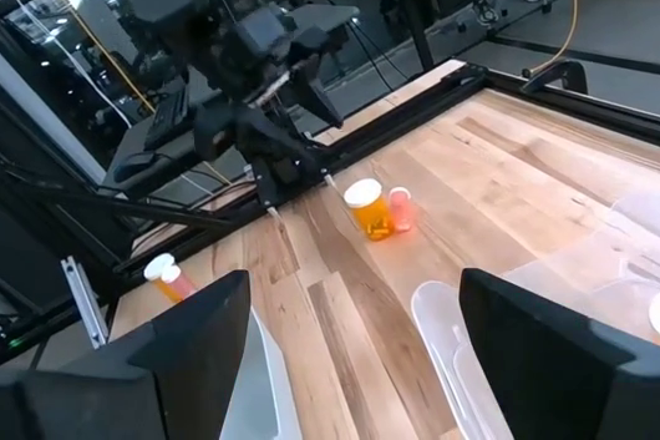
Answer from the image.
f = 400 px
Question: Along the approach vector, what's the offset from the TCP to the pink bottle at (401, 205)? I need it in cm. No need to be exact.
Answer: approximately 39 centimetres

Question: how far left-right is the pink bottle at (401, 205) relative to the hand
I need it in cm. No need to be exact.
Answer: right by 9 centimetres

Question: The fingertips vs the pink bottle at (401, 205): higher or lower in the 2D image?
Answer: lower

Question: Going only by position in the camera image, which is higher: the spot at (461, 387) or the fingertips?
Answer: the fingertips

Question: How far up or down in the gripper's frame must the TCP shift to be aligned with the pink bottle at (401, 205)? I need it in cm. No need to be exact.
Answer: down by 11 centimetres

